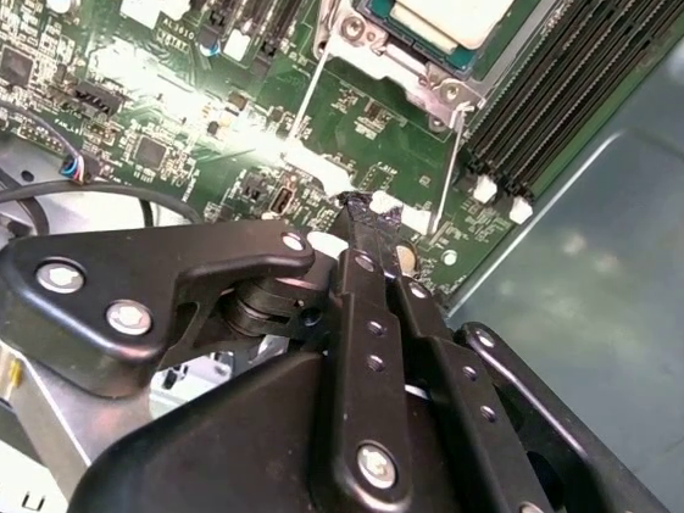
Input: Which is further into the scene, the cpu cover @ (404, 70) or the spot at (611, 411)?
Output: cpu cover @ (404, 70)
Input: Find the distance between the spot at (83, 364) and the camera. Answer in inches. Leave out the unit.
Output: 2.5
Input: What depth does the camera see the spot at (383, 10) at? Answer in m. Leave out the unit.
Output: 0.178
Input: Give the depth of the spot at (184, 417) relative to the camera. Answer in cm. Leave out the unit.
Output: 6.2
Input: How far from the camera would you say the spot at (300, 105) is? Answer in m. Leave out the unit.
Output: 0.200
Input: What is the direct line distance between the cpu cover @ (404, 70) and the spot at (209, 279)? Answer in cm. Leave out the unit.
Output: 13.2
